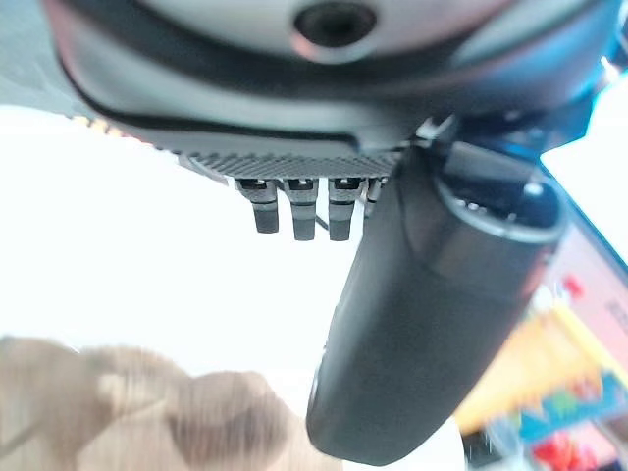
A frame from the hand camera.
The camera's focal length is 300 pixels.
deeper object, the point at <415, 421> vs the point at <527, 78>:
The point at <415, 421>
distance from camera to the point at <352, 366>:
3 inches
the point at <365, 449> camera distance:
4 inches
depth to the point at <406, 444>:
3 inches
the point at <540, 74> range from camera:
2 inches
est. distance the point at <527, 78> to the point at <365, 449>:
4 inches
